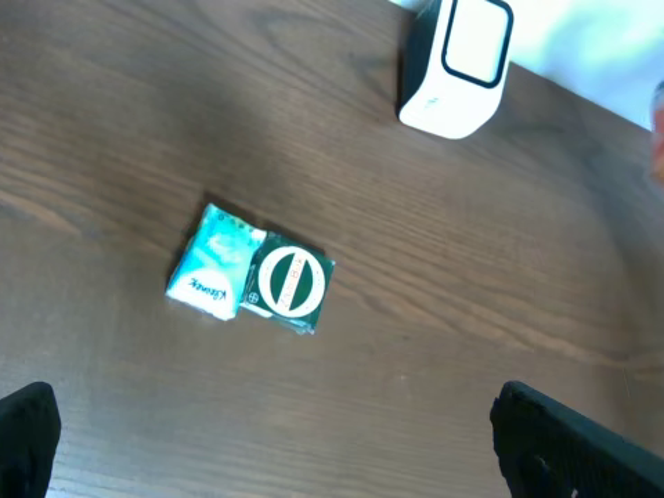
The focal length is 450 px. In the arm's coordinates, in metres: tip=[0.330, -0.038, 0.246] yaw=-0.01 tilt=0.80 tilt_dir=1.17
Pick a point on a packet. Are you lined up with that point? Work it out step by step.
Packet: pixel (208, 281)
Going straight down, the gripper lands at: (140, 383)
Offset right in the image ≈ 0.038 m
Offset up in the image ≈ 0.072 m
Image right, in the arm's axes = (cos(yaw), sin(yaw)) = (cos(-0.01), sin(-0.01)) = (1.000, -0.010)
Image up, in the arm's axes = (-sin(yaw), cos(yaw)) = (0.010, 1.000)
Move = offset right * image right + offset up * image up = 0.038 * (1.000, -0.010) + 0.072 * (0.010, 1.000) = (0.039, 0.072) m
New position = tip + move = (0.330, -0.038) + (0.039, 0.072) = (0.369, 0.034) m
Length of the move = sqrt(0.039^2 + 0.072^2) = 0.082 m
Lined up (within 0.02 m)? 0.082 >= 0.02, so no
